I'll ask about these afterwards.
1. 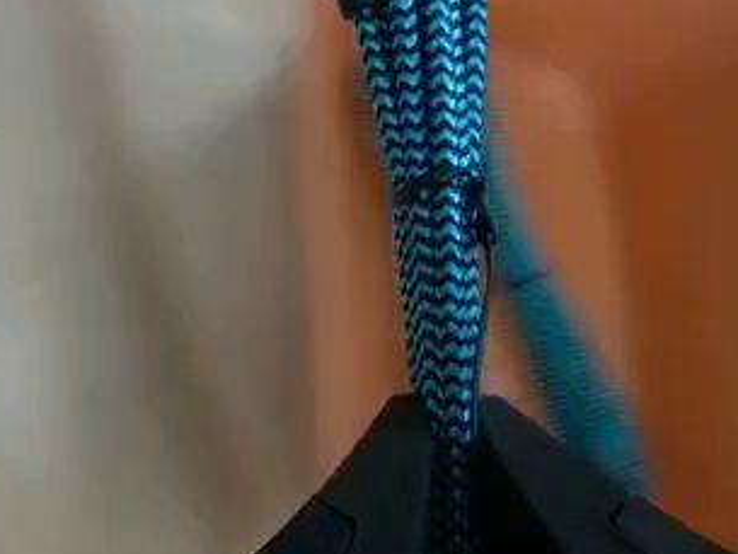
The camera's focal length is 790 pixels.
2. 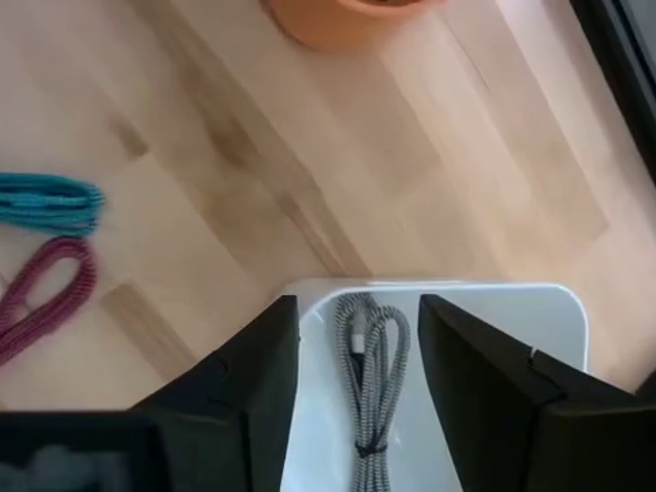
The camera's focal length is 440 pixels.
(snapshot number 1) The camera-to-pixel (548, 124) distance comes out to 282 mm.
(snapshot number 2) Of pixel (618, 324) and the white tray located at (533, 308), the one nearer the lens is the white tray located at (533, 308).
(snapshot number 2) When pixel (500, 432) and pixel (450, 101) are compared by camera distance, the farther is pixel (450, 101).
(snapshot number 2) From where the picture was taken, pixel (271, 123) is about 229 mm away.
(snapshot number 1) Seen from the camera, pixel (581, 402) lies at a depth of 245 mm.
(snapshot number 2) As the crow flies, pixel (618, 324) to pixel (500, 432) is 301 mm.
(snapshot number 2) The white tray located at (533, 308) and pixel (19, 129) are 248 mm apart.
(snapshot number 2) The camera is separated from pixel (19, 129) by 194 mm.
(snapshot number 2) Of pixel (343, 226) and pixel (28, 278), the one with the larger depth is pixel (343, 226).
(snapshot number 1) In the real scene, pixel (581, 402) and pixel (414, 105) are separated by 166 mm, point to point.
